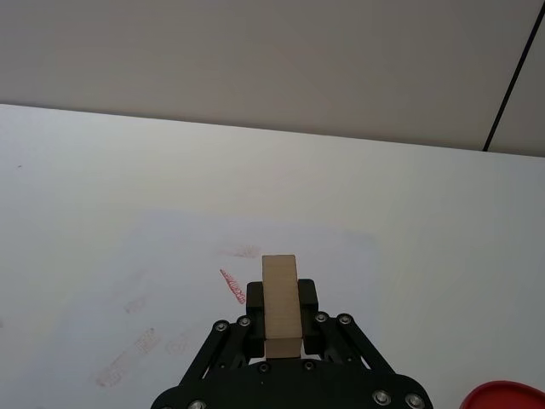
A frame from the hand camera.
the stamp at (280,305) distance to camera - 156 mm
more distant: the paper at (163,290) or the spot at (294,22) - The spot at (294,22)
the spot at (303,118) camera distance - 411 mm
depth at the spot at (539,186) - 318 mm
camera-nearest of the spot at (494,126) and the spot at (128,94) - The spot at (494,126)
distance from camera to the spot at (483,42) - 304 mm
the spot at (416,72) observed depth - 338 mm
point-to-point distance the stamp at (280,305)–the paper at (163,290) - 129 mm
